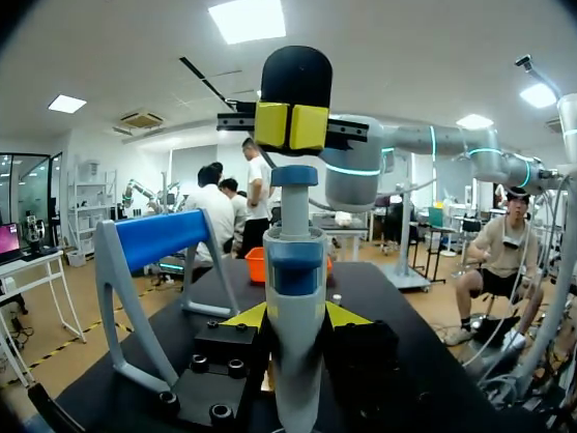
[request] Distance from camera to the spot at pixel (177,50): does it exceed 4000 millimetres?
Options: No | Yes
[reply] No
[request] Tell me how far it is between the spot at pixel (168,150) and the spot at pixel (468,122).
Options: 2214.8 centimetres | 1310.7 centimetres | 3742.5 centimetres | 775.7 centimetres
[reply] 775.7 centimetres
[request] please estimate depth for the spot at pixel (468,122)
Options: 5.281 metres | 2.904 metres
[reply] 2.904 metres
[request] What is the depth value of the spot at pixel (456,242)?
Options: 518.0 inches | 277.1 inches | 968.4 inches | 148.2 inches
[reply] 148.2 inches
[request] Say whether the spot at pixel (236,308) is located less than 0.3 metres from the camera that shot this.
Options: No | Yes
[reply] No
